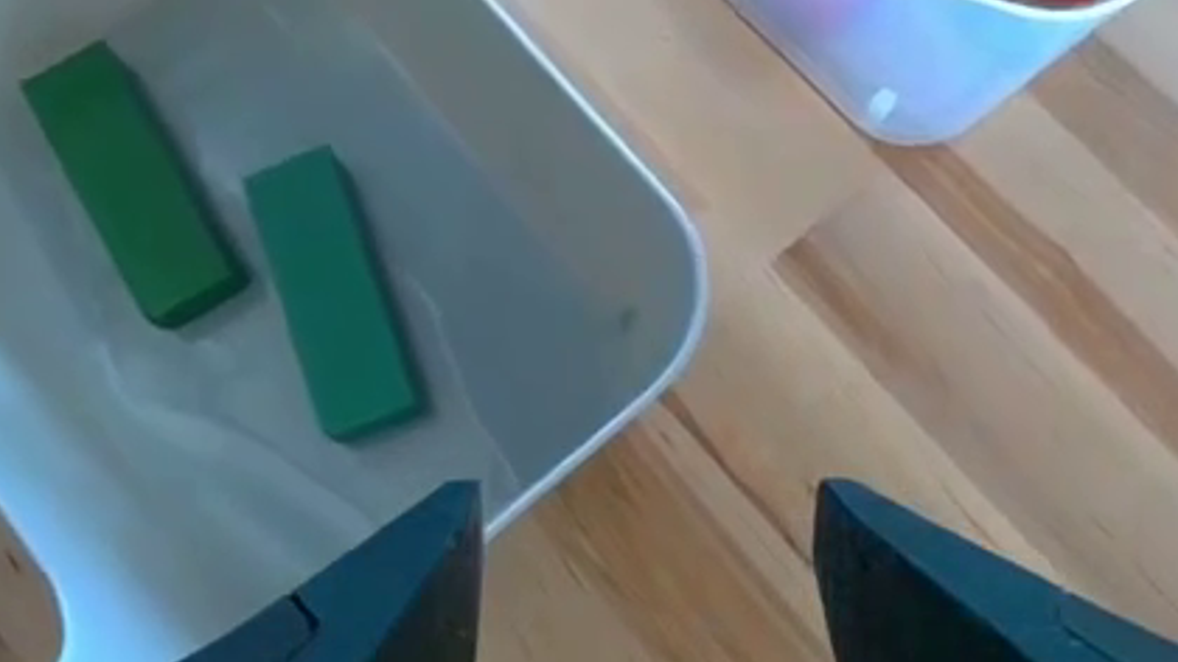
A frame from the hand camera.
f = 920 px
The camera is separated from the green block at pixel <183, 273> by 23.3 centimetres.
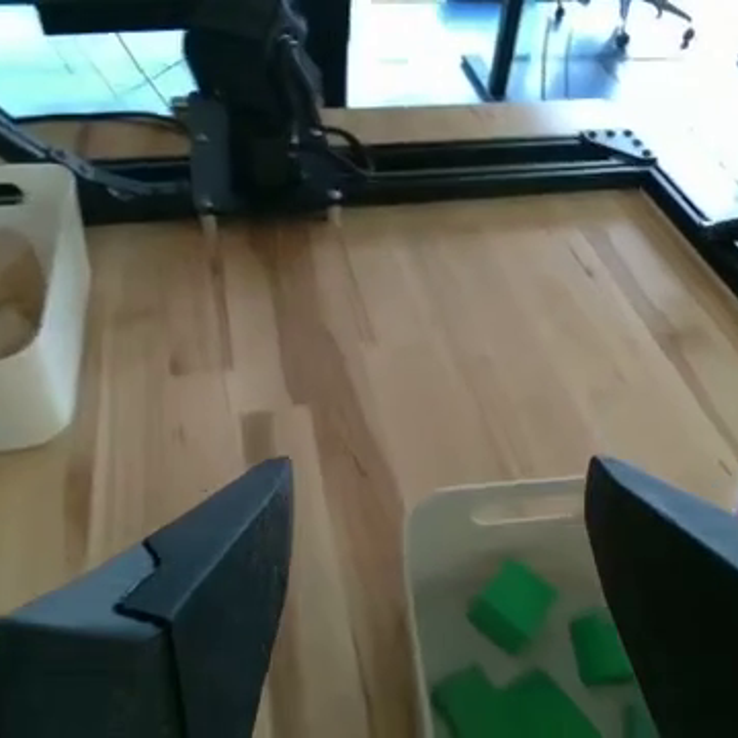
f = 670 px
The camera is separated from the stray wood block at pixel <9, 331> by 43.1 centimetres.
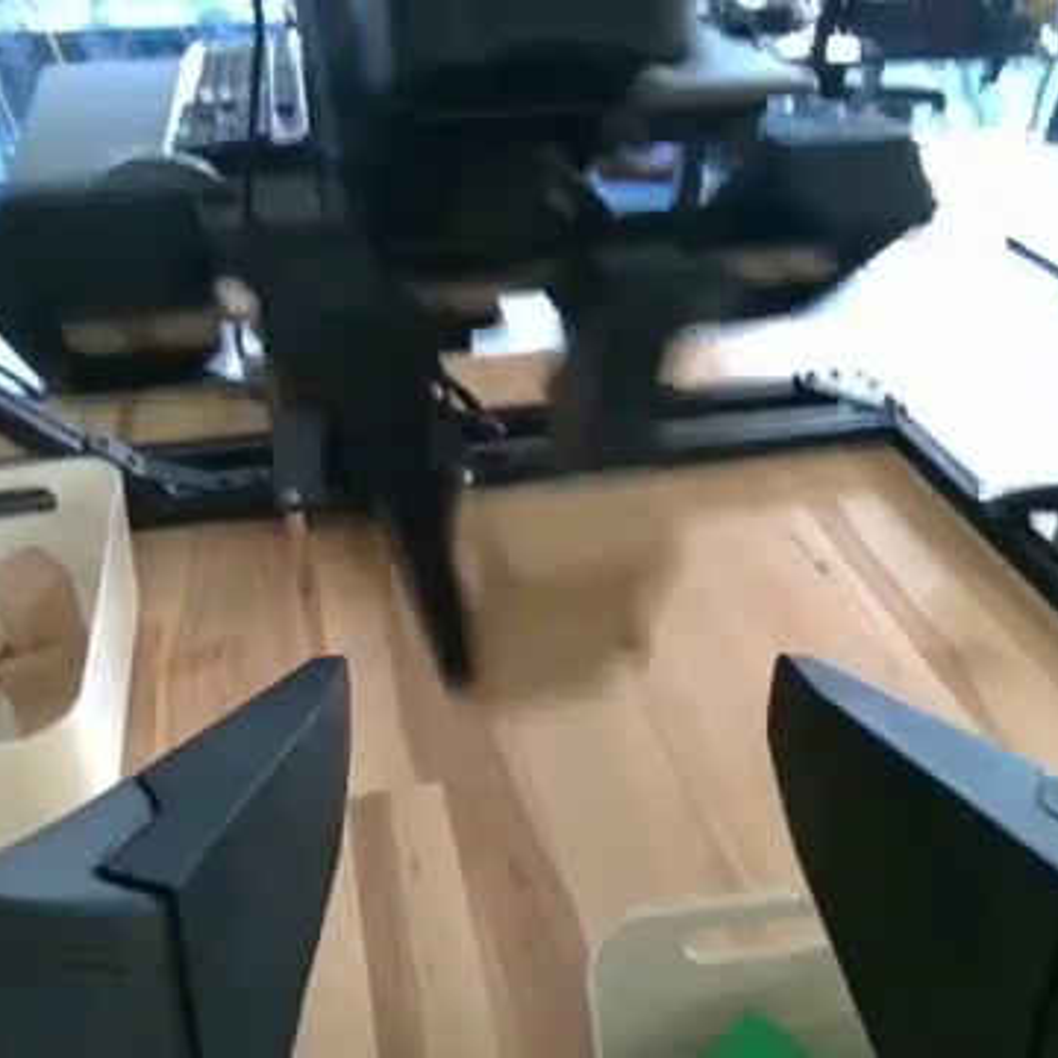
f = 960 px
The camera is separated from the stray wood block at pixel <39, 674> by 46.3 centimetres.
